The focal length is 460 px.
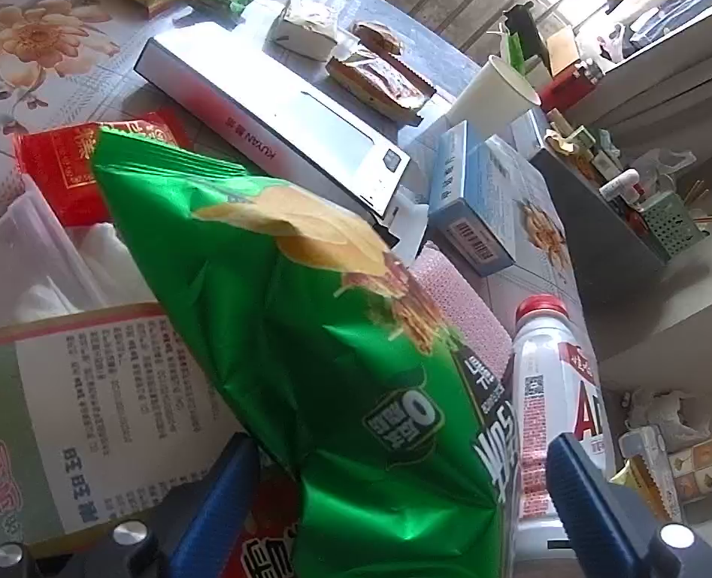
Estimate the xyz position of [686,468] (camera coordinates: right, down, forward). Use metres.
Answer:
(1.081, 0.576, 1.143)

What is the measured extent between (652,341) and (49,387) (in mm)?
1407

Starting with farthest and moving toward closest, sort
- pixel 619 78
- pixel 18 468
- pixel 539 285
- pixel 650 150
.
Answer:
pixel 650 150
pixel 619 78
pixel 539 285
pixel 18 468

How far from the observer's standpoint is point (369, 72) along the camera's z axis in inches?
13.23

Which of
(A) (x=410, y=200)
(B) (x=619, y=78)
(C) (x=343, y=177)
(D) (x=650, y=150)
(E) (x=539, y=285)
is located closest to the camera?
(C) (x=343, y=177)

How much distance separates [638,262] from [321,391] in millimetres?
1183

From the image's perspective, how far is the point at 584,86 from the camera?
93.9 cm

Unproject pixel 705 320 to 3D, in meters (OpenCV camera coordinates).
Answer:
(0.983, 0.070, 1.029)

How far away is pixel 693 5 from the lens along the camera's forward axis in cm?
100.5

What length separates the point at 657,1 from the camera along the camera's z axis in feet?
3.78

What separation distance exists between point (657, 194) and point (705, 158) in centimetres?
25.5

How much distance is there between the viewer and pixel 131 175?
112mm

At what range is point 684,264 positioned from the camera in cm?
112.0

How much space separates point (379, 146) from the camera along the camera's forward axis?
0.27 m

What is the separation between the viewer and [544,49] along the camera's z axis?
4.392 ft

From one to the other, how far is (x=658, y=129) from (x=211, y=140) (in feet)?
4.14

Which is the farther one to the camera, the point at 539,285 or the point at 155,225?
the point at 539,285

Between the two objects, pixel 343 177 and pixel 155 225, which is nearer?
pixel 155 225

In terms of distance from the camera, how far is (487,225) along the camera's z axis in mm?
294

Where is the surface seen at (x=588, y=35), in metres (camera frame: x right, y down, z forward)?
(0.775, -0.902, 1.278)

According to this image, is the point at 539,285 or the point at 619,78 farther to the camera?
the point at 619,78

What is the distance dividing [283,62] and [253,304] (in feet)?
0.87

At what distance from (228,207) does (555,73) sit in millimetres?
1476
